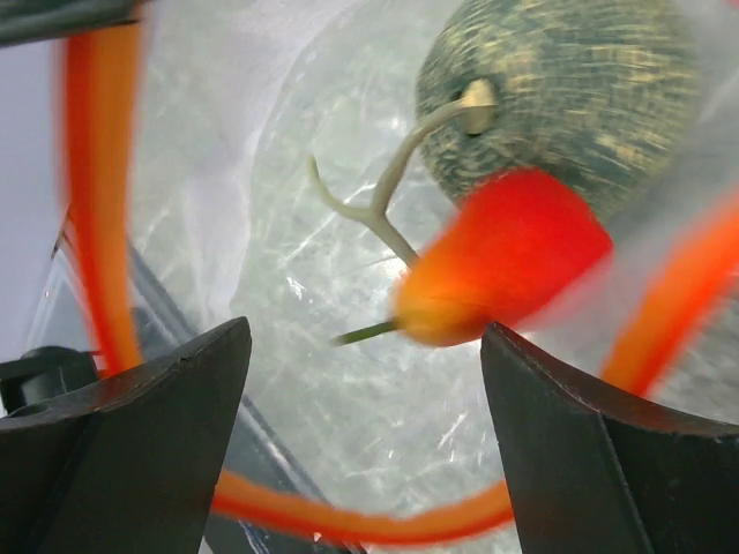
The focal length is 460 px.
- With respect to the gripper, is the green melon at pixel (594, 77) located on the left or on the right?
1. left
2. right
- 2. right
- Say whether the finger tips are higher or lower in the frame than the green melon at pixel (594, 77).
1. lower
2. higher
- 1. lower
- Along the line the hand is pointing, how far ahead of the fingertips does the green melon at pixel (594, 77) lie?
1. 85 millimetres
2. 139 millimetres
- 1. 85 millimetres
